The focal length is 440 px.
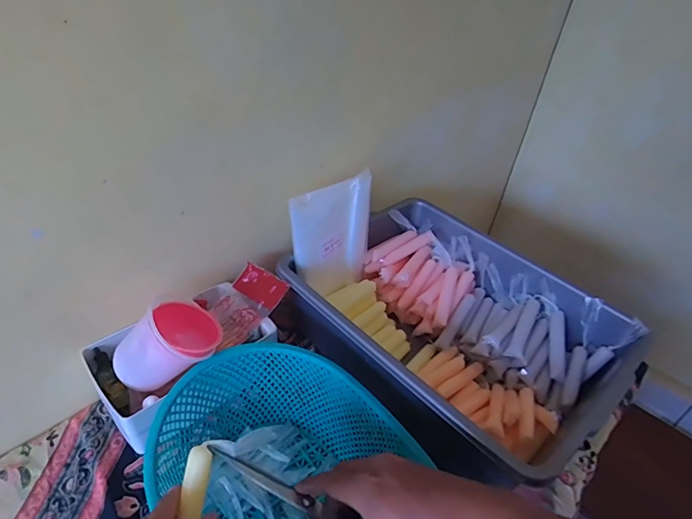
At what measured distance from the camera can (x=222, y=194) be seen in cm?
53.6

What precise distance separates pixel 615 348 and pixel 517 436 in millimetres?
199

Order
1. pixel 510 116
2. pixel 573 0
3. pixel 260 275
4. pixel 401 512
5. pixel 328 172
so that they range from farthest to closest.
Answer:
pixel 510 116 > pixel 573 0 > pixel 328 172 > pixel 260 275 > pixel 401 512

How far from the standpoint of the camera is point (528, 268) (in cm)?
63.5

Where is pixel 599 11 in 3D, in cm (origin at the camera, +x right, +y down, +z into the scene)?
(47.0, -46.2, 85.0)

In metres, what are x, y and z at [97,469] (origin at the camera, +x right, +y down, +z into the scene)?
(-0.266, 0.225, 0.456)

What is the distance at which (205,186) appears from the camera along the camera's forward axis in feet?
1.697

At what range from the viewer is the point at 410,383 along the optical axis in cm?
45.3

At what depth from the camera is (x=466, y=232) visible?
2.249 ft

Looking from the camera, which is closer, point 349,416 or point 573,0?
point 349,416

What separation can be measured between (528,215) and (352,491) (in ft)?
3.344

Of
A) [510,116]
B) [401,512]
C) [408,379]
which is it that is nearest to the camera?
[401,512]

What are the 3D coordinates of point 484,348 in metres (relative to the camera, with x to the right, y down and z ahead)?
(0.177, 0.115, 0.581)

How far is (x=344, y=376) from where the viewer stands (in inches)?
19.18

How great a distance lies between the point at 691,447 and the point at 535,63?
0.899 m

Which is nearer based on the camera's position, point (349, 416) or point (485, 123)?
point (349, 416)

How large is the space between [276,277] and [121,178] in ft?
0.702

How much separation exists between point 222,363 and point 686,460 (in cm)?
103.3

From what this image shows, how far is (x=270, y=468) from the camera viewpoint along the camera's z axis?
47.5cm

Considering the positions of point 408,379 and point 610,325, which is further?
point 610,325

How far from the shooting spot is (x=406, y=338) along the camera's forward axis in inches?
24.91

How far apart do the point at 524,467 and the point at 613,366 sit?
0.889 ft

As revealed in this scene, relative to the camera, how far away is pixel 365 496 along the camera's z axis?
1.120 feet
